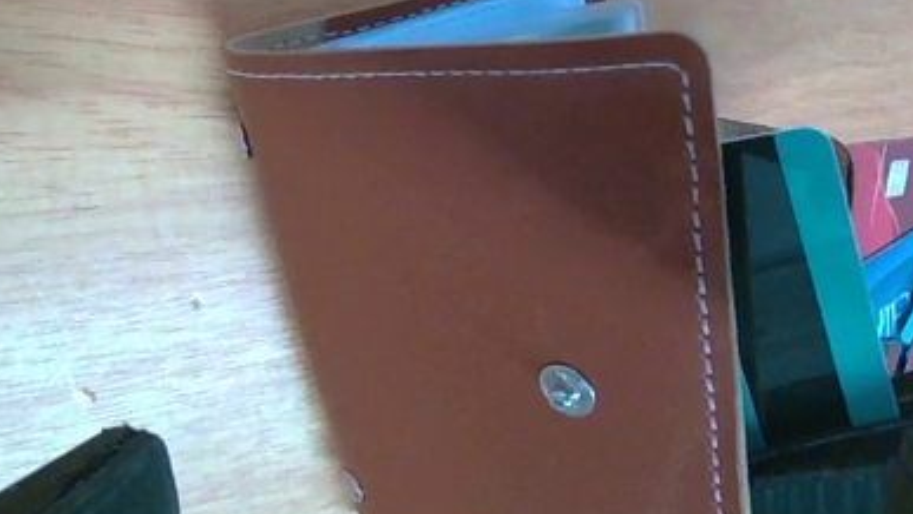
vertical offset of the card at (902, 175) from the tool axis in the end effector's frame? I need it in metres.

0.046 m down

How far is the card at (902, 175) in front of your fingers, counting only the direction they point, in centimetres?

16.2 cm

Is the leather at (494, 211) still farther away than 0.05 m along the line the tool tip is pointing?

no

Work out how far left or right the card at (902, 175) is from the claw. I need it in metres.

0.104 m right

